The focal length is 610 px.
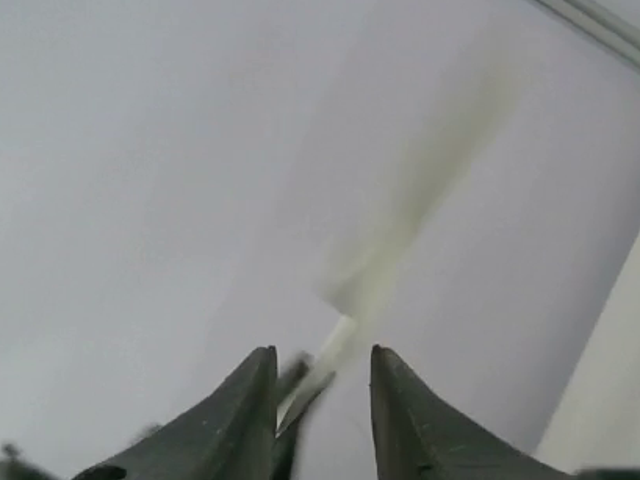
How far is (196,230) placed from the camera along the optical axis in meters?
0.762

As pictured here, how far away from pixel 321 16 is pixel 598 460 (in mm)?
622

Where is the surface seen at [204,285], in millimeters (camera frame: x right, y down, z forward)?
(-143, 57, 760)

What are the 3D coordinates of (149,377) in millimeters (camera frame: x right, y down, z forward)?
(-210, 170, 745)

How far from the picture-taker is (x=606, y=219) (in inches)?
32.73

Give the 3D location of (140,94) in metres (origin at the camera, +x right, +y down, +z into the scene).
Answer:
(-0.219, -0.176, 0.762)

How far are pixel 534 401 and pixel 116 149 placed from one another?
63.2cm

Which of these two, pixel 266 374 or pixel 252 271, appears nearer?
pixel 266 374

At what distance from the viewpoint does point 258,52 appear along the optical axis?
78.2cm

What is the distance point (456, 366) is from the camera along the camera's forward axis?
79.9cm

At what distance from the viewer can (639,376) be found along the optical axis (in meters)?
0.656

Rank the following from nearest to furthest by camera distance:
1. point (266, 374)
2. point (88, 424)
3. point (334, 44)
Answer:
point (266, 374) → point (88, 424) → point (334, 44)

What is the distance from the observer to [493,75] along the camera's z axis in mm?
819

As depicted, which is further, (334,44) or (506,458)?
(334,44)

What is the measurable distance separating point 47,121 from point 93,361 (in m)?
0.295

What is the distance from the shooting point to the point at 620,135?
838 millimetres

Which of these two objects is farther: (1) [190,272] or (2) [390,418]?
(1) [190,272]

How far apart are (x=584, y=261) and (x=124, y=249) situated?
0.603 m

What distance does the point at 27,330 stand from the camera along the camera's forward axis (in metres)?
0.732

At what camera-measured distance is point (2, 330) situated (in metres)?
0.729

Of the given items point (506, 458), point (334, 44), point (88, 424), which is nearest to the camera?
point (506, 458)

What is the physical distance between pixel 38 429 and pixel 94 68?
1.454 feet

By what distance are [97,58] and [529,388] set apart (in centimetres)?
69.5
